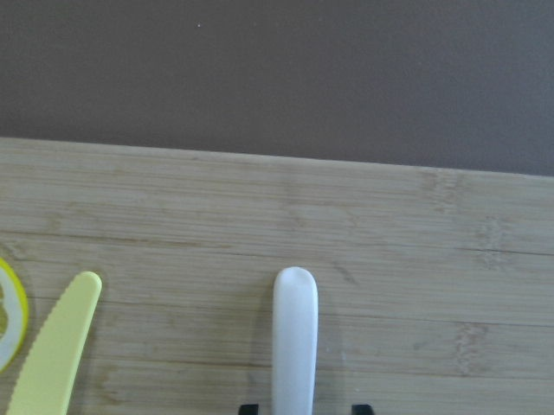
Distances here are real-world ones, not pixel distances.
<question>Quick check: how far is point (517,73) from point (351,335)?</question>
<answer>approx 14.3 cm</answer>
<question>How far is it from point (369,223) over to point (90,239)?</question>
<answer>approx 11.3 cm</answer>
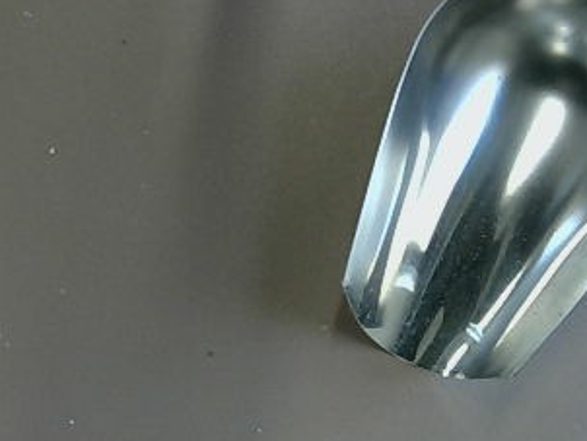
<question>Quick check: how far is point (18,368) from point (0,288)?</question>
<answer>approx 3.1 cm</answer>
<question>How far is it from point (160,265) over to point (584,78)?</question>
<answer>approx 16.4 cm</answer>
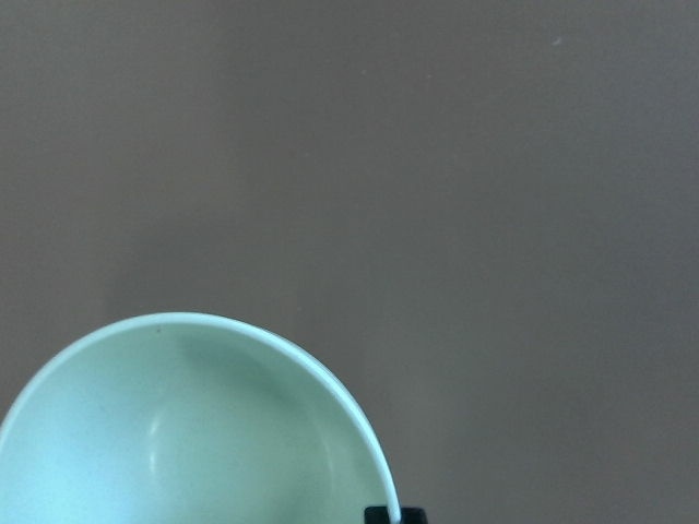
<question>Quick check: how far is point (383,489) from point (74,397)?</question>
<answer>approx 11.7 cm</answer>
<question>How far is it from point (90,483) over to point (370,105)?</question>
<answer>approx 18.3 cm</answer>
